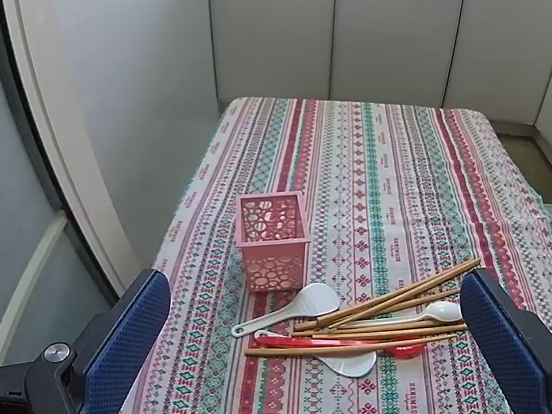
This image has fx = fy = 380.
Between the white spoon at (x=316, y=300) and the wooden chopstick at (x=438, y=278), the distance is 6.4 inches.
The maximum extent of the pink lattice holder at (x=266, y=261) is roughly 4.6 inches.
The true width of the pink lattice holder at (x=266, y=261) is 3.0 inches.
